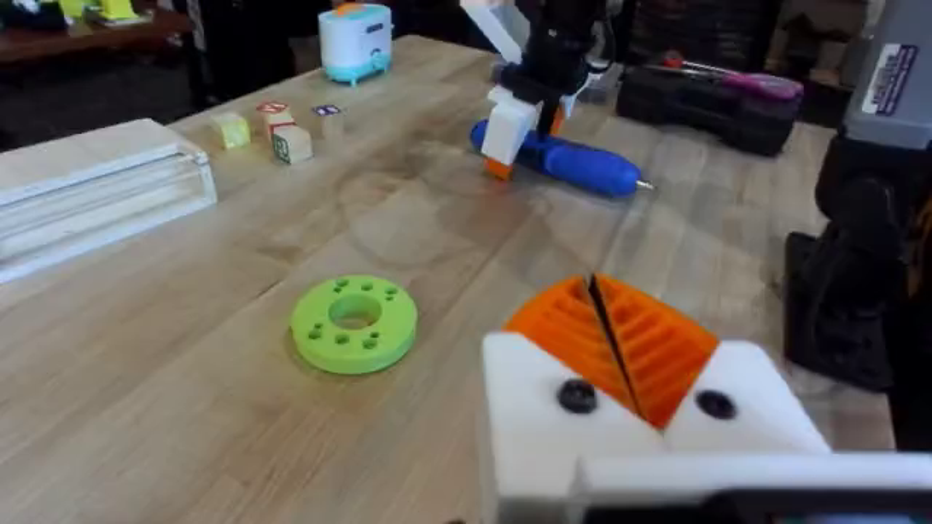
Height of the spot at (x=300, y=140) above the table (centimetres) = 2.5
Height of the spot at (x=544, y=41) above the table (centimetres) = 15.1
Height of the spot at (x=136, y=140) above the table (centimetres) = 5.3
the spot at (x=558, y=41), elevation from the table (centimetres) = 15.4
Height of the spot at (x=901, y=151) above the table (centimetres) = 15.3
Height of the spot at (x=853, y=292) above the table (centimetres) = 3.9
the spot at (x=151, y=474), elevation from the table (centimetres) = 0.0
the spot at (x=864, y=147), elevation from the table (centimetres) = 14.9
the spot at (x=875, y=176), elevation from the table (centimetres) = 13.3
